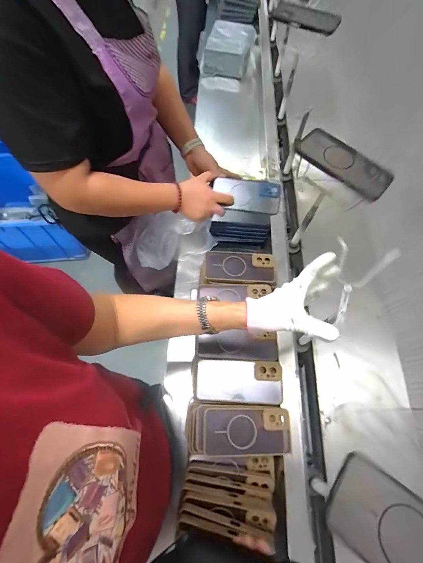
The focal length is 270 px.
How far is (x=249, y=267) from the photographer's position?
0.641 meters

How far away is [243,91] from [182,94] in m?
1.121

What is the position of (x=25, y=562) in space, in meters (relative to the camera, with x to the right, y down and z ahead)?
(-0.114, 0.173, 0.168)

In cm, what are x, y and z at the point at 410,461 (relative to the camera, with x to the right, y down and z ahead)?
(38.0, 34.5, 52.3)

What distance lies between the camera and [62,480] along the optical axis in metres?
0.193

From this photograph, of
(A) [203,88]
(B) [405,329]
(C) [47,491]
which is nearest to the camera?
(C) [47,491]

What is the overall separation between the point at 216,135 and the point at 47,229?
0.932m

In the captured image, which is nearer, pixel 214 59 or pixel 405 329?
pixel 405 329

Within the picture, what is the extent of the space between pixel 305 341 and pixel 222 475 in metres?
0.311

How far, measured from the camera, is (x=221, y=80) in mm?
1180

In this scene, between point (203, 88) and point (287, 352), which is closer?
point (287, 352)

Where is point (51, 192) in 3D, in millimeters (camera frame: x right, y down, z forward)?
(-287, -161, 493)

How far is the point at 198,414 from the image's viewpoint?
0.514 meters

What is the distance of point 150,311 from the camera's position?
400mm

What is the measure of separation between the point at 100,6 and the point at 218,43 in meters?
0.678

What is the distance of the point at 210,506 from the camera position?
0.486 m

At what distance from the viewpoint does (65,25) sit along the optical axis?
404 millimetres

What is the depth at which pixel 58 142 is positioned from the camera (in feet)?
1.570

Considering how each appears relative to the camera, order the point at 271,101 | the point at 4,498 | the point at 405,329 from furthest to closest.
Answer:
the point at 271,101
the point at 405,329
the point at 4,498

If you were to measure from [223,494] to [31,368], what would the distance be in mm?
467

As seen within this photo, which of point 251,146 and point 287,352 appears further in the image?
point 251,146

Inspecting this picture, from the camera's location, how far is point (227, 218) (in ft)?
2.315

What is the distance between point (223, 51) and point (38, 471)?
1.446 metres
